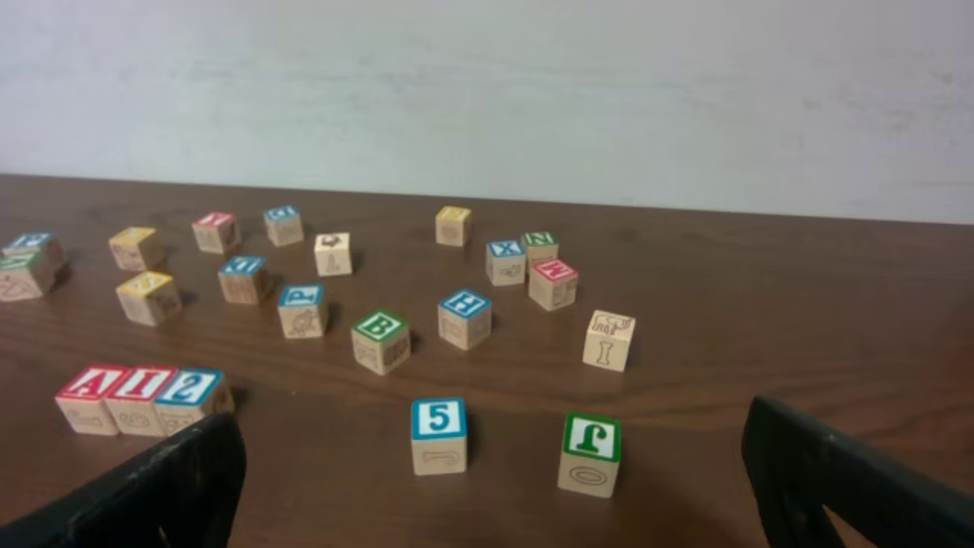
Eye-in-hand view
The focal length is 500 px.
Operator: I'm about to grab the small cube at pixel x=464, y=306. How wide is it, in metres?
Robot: 0.039 m
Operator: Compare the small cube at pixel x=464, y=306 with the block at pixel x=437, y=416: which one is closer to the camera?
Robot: the block
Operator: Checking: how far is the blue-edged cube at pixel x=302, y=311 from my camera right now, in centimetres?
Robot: 36.8 cm
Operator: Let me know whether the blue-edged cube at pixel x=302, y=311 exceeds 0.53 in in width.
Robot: yes
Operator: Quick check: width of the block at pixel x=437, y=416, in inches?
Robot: 1.2 in
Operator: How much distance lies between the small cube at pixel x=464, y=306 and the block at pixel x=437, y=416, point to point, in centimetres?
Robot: 10.6 cm
